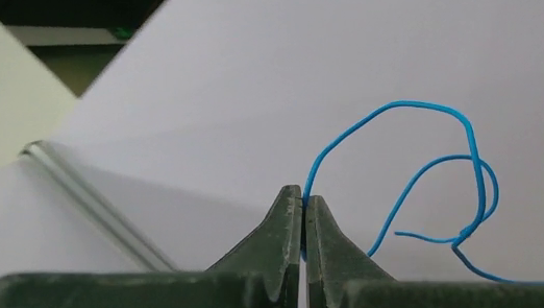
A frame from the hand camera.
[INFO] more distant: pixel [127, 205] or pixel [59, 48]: Pixel [59, 48]
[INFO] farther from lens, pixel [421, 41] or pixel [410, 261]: Pixel [410, 261]
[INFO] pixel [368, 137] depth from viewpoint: 63 cm
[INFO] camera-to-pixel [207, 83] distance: 63 cm
